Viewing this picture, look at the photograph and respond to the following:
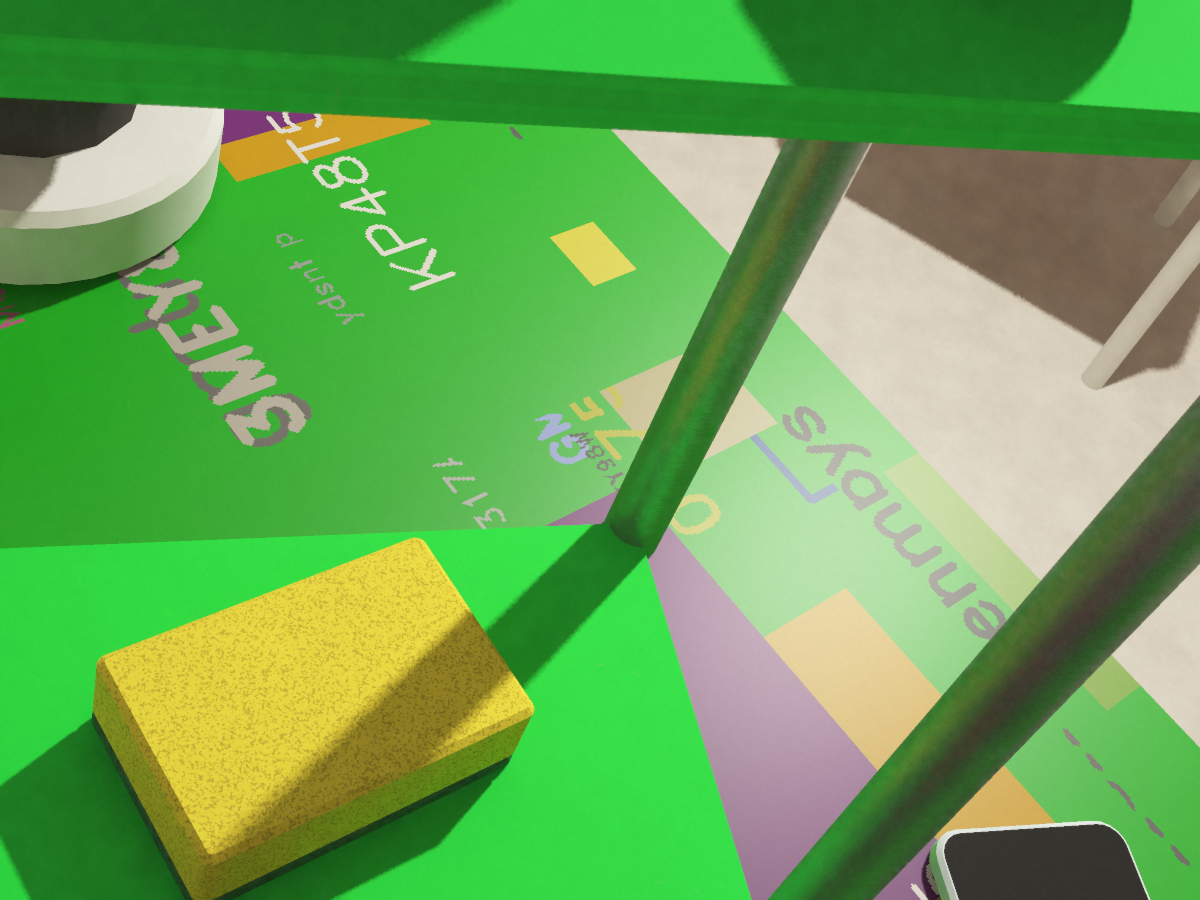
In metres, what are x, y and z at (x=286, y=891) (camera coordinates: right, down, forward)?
(-0.086, 0.121, 0.452)

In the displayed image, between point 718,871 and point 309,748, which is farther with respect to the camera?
point 718,871

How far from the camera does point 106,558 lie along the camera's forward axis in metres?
0.501

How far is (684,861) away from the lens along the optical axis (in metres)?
0.491

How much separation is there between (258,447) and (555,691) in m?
0.132

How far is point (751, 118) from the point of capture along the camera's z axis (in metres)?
0.203

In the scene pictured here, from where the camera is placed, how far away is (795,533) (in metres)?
0.596

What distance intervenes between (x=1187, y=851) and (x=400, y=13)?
469mm

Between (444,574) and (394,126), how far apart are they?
25.1cm

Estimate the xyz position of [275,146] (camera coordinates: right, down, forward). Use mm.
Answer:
(-128, -119, 646)

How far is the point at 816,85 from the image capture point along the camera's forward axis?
201mm

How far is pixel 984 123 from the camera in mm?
214

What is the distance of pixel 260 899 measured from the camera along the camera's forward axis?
0.448 metres

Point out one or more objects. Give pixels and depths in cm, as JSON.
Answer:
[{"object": "sponge", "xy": [306, 718], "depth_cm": 44.8}]

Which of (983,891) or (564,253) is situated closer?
(983,891)

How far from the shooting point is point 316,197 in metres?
0.635

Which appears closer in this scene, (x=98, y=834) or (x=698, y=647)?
(x=98, y=834)

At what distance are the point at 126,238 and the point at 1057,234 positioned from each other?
174.8 centimetres
